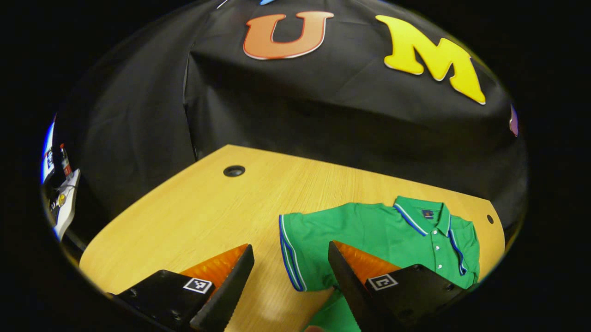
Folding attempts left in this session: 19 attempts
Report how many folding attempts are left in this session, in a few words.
19 attempts

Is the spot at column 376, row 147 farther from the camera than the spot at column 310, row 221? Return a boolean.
true

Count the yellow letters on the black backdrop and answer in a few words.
One yellow letter

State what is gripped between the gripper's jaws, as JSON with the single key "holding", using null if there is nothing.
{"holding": null}

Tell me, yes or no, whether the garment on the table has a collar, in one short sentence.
Yes, the garment has a collar.

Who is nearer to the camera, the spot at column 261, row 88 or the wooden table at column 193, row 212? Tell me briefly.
The wooden table at column 193, row 212 is closest.

